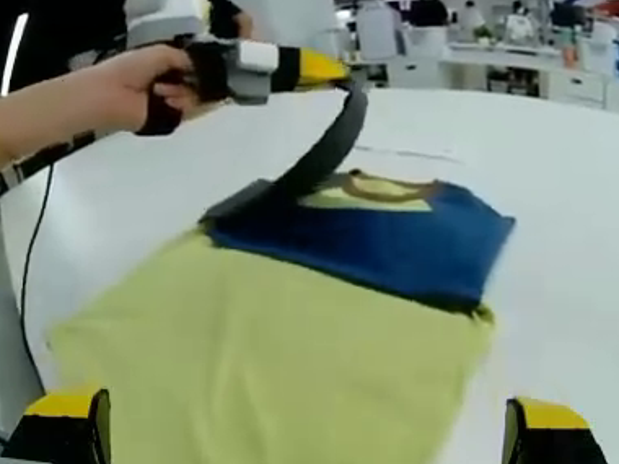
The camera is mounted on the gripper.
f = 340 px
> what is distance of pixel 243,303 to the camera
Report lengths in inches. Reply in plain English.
The depth of pixel 243,303 is 11 inches.
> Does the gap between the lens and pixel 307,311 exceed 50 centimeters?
no
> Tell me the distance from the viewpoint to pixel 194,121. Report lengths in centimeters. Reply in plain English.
Pixel 194,121 lies at roughly 118 centimeters from the camera.
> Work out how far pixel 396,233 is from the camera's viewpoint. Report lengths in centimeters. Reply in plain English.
Measured from the camera, pixel 396,233 is 33 centimeters away.
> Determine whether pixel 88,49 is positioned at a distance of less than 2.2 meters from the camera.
no
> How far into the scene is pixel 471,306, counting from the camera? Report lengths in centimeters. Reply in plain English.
Pixel 471,306 lies at roughly 23 centimeters from the camera.
